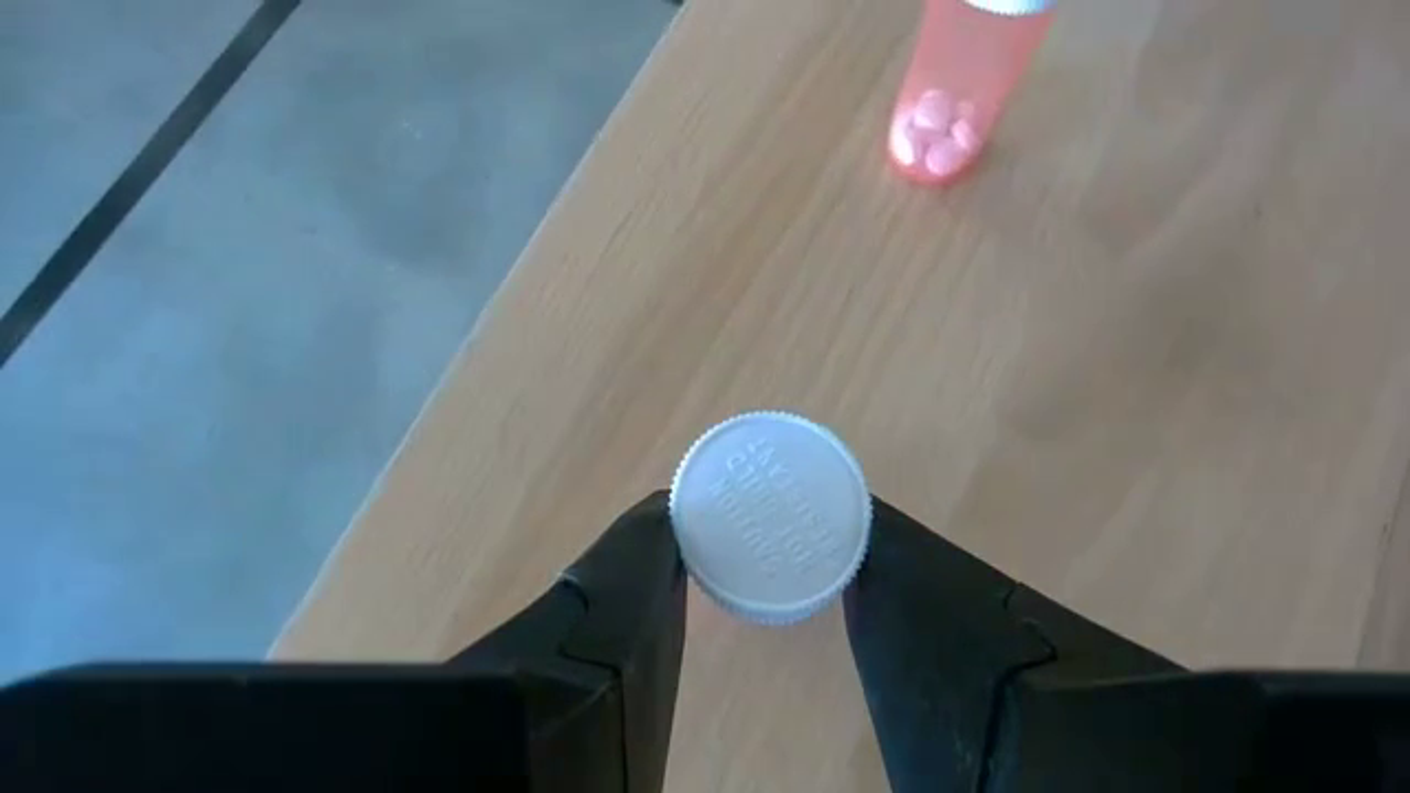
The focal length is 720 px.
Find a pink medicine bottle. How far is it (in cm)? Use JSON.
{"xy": [981, 34], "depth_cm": 13.0}
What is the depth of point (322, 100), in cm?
141.2
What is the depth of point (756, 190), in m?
0.174
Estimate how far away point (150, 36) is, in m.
1.484
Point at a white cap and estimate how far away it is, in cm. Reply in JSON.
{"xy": [772, 496], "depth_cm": 9.2}
